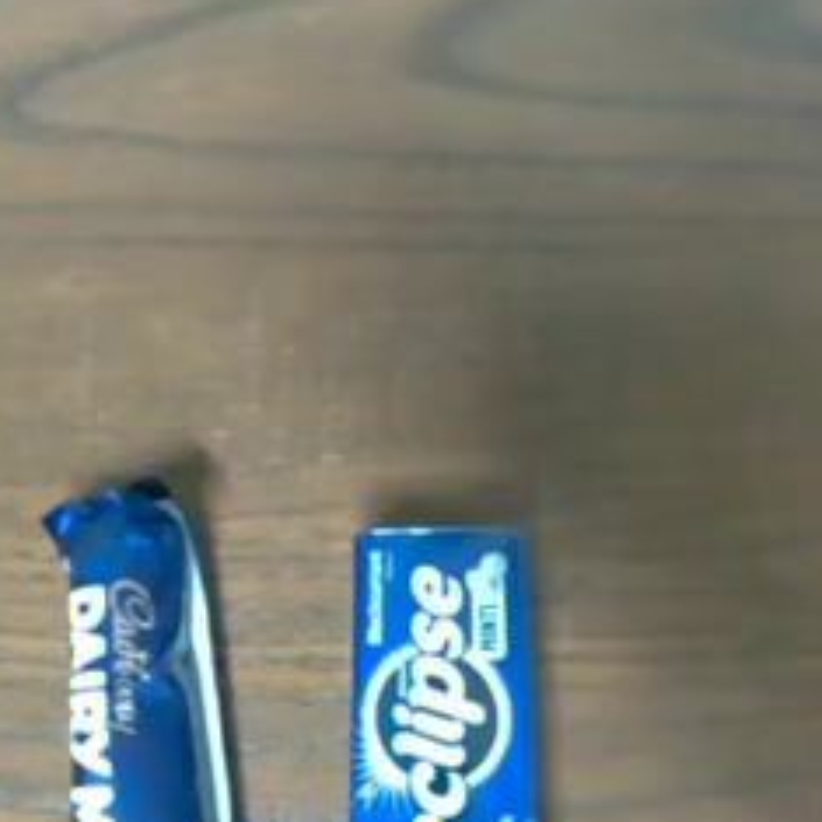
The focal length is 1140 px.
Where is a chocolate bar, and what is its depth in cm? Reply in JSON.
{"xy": [134, 750], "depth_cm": 24.1}
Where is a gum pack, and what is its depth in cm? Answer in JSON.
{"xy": [445, 718], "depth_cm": 24.0}
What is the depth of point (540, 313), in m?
0.300
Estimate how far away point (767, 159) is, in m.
0.312
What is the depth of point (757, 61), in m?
0.325
